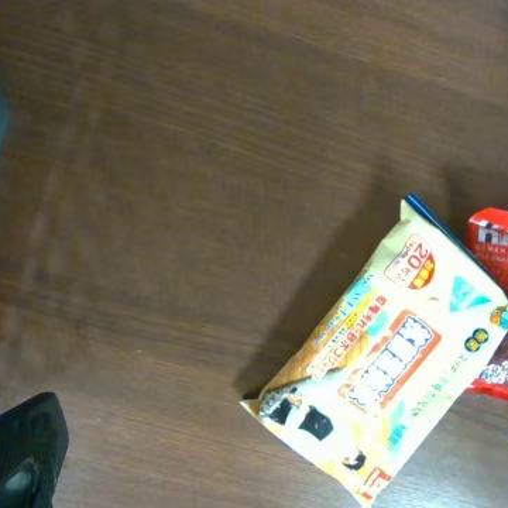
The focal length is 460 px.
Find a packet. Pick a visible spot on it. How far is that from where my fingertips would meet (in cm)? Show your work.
Where the fingertips would meet: at (288, 417), depth ≈ 9.5 cm
Packet: at (400, 346), depth ≈ 34.5 cm
Ahead = object depth - fingertip depth = 34.5 - 9.5 = 25.0 cm
Right of the fingertips ≈ 8.1 cm
Down from the fingertips ≈ 3.5 cm
Total distance = √(ahead² + right² + down²) = √(25.0² + 8.1² + 3.5²) = 26.5 cm
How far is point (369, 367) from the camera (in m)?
0.344
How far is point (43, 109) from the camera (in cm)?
35.6
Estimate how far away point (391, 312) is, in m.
0.342
